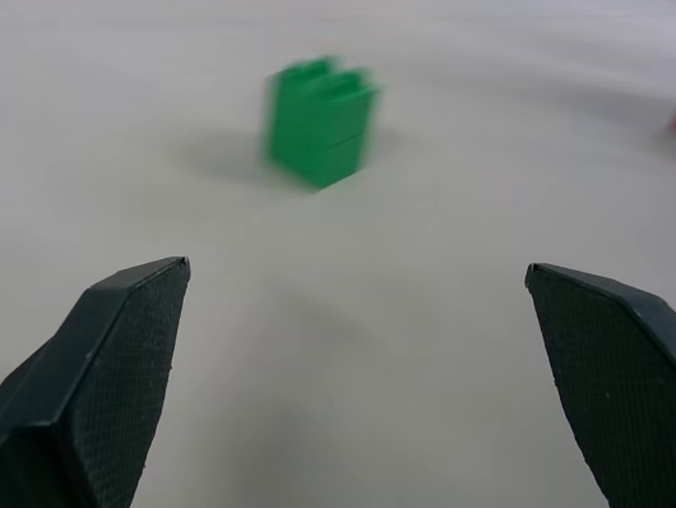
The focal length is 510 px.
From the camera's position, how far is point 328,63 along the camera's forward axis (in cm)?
20.0

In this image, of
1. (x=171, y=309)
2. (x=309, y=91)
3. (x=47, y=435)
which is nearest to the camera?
(x=47, y=435)

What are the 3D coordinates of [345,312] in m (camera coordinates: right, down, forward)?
(0.002, 0.016, 0.140)

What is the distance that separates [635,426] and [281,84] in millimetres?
164

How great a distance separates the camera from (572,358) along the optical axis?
8.6 centimetres

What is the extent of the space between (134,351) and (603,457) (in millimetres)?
71

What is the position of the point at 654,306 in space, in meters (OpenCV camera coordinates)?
(0.046, 0.008, 0.074)

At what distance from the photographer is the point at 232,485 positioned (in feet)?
0.301

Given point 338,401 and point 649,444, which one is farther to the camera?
point 338,401

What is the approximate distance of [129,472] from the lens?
2.74 inches

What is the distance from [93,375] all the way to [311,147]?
0.145 meters

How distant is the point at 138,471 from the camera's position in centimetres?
7.3

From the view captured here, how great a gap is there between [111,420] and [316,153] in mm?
143

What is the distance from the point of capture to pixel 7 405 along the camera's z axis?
2.24 inches

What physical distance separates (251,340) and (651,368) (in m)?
0.084

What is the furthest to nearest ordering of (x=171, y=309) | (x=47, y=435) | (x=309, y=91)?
(x=309, y=91) → (x=171, y=309) → (x=47, y=435)

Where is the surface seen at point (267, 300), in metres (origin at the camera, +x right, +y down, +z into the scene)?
(-0.019, 0.013, 0.137)

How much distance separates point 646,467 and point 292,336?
0.081 meters

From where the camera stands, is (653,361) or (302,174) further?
(302,174)

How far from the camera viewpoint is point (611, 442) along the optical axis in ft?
0.244

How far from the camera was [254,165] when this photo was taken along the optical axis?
196 millimetres

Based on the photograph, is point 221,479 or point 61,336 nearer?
point 61,336

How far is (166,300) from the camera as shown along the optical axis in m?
0.087
